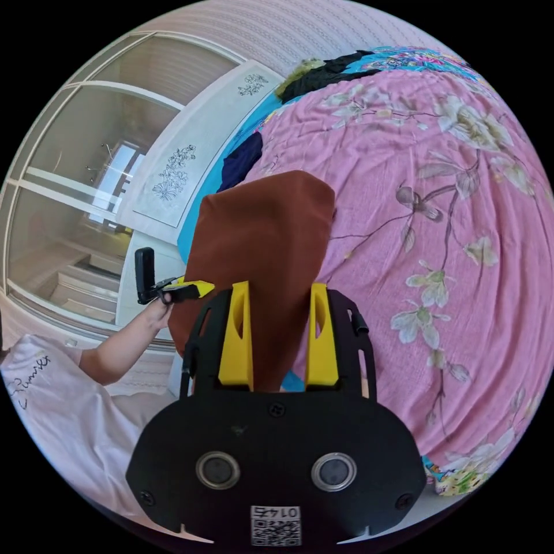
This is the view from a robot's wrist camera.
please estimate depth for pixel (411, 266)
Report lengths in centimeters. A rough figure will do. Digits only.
11

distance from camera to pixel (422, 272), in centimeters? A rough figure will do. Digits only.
10

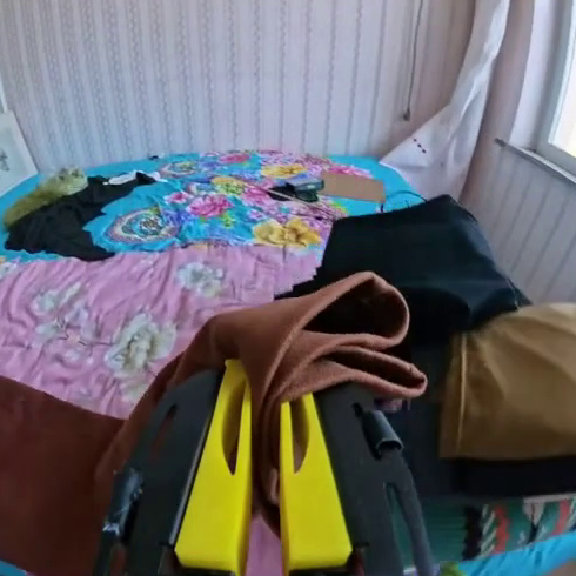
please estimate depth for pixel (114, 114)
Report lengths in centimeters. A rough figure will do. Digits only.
159

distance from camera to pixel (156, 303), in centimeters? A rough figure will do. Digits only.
73

